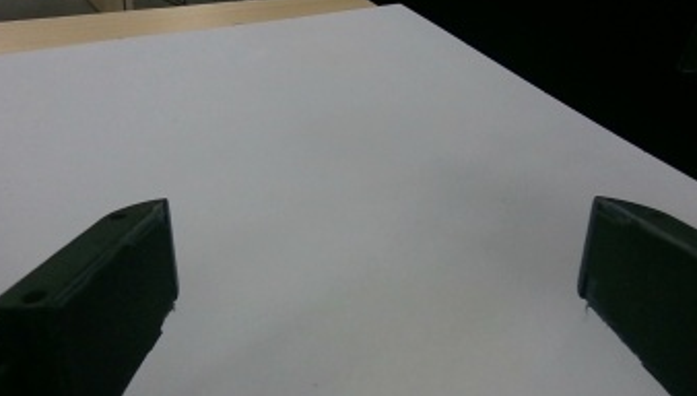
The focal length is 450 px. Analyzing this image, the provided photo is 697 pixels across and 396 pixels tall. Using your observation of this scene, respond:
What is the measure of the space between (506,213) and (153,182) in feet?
0.878

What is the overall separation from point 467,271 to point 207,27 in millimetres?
409

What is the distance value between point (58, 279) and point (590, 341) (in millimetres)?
309

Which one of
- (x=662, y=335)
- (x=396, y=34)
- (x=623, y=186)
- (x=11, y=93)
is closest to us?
(x=662, y=335)

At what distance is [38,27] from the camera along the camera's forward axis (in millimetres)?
439

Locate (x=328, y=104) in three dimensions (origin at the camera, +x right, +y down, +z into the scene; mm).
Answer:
(-19, -89, 421)

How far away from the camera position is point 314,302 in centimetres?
26.5

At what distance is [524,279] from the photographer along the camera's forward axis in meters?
0.315

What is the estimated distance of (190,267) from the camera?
26.2 centimetres

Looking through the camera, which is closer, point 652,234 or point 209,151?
point 652,234

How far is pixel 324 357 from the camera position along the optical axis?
9.51 inches

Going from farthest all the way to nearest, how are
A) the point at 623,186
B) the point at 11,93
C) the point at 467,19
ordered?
the point at 467,19 → the point at 623,186 → the point at 11,93

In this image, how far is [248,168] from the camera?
335 mm

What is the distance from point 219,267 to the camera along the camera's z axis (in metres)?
0.267

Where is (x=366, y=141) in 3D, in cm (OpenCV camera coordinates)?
(1.5, -5.0, 39.2)

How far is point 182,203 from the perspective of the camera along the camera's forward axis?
0.968 ft

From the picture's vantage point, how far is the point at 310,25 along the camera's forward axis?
536mm

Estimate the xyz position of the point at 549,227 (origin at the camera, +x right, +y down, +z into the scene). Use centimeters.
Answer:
(16.1, 2.4, 36.1)

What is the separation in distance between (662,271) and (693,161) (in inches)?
31.08

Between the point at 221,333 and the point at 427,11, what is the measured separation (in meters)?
0.910

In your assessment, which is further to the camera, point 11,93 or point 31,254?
point 11,93

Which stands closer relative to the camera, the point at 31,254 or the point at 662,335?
the point at 662,335

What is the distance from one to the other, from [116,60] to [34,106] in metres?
0.089
